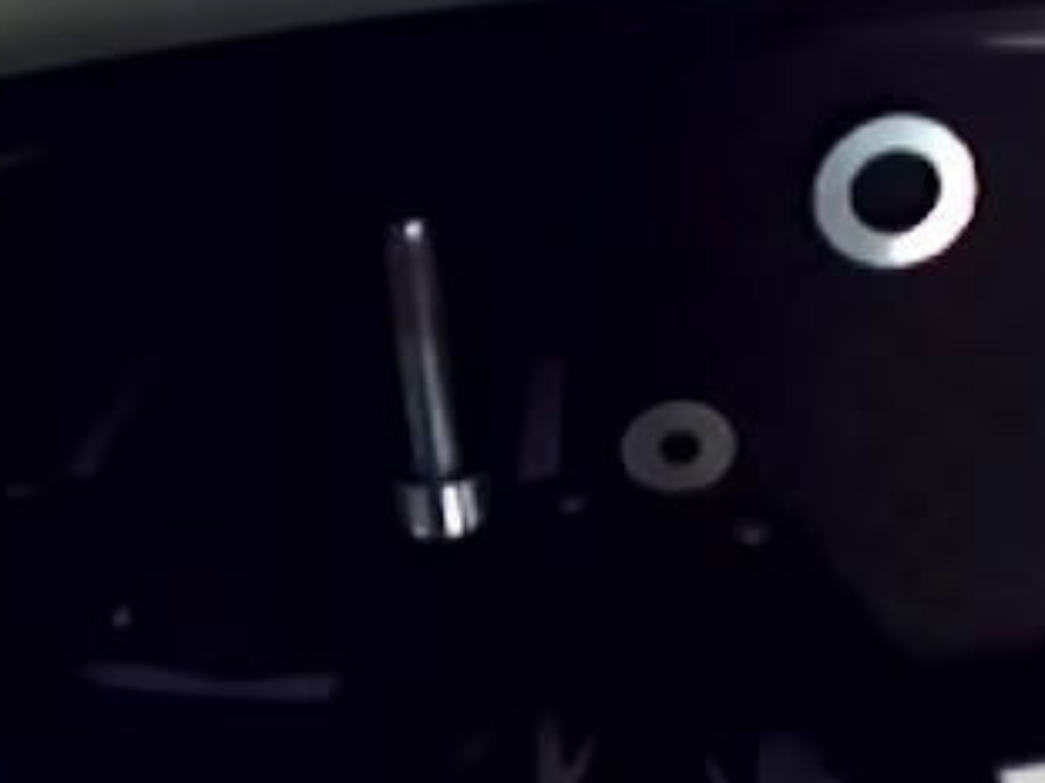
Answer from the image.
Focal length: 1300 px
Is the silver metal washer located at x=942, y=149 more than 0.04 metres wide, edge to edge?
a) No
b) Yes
a
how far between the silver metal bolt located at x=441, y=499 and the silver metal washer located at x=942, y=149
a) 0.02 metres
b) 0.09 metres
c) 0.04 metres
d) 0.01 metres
b
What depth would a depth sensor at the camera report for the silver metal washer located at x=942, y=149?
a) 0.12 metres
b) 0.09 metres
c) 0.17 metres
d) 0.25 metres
c
